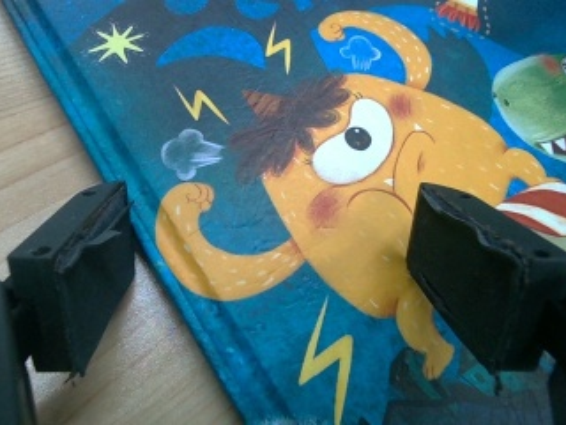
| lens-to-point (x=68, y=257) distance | 2.4 inches |
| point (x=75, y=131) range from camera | 4.4 inches |
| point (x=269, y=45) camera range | 5.4 inches |
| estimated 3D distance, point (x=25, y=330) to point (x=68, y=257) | 0.5 inches |
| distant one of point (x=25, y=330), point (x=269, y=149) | point (x=269, y=149) |
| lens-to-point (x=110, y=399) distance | 3.3 inches |
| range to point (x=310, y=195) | 4.2 inches |
